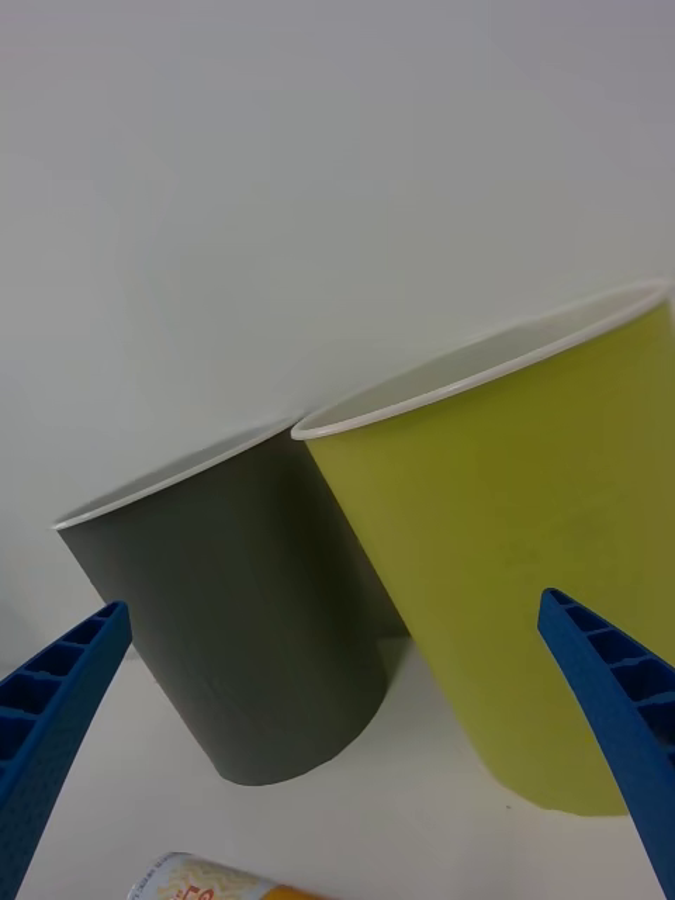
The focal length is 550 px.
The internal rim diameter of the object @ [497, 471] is 0.187m.
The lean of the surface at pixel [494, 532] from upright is 9°.
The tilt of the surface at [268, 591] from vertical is 5°.
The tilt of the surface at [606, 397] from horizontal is 80°.
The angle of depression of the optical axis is 9°.
